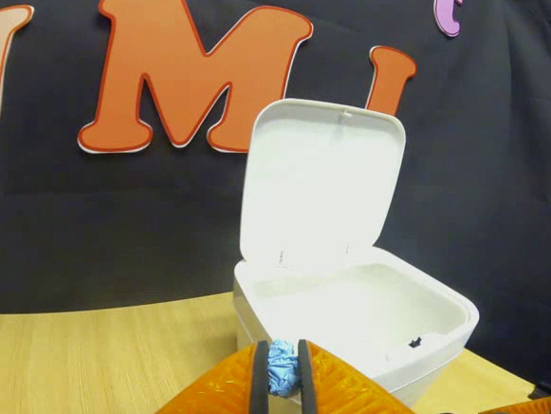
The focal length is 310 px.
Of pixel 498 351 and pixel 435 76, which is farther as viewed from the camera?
pixel 435 76

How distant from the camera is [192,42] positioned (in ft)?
1.332

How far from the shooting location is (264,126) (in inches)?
10.83

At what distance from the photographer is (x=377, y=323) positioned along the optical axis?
38.0 cm

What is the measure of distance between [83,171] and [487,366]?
89.5 centimetres

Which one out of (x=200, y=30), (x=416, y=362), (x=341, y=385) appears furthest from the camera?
(x=200, y=30)

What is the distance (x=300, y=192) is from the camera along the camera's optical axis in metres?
0.321

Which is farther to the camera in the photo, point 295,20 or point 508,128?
point 508,128

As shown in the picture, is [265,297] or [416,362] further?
[265,297]

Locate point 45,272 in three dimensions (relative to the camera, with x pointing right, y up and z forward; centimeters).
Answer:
(-44.2, -13.7, 44.9)

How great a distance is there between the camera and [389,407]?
0.078 metres

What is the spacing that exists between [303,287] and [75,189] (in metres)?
0.402

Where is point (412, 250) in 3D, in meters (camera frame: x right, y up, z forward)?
(0.401, -0.142, 0.819)

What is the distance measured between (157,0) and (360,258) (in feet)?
1.756

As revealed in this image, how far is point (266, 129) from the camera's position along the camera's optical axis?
278 mm

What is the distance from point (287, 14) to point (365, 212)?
0.417 meters

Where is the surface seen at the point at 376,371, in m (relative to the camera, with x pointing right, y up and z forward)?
(0.077, -0.142, 0.191)

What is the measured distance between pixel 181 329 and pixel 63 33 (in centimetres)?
66.2

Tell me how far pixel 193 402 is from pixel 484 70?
98.3cm

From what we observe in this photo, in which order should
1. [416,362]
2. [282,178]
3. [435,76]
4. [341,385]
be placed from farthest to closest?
[435,76]
[282,178]
[416,362]
[341,385]

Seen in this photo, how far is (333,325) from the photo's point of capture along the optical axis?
0.414 meters

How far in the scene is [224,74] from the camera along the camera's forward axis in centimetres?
45.9

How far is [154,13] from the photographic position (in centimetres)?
35.2
